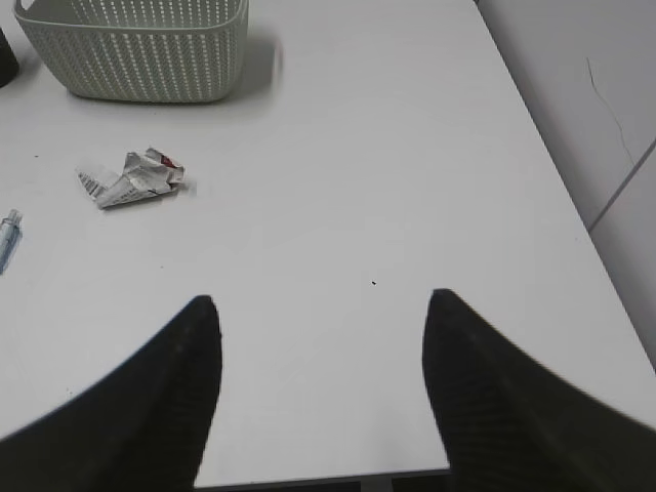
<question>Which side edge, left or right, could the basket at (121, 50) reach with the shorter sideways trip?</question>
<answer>left</answer>
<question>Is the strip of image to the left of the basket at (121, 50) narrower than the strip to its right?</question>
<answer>yes</answer>
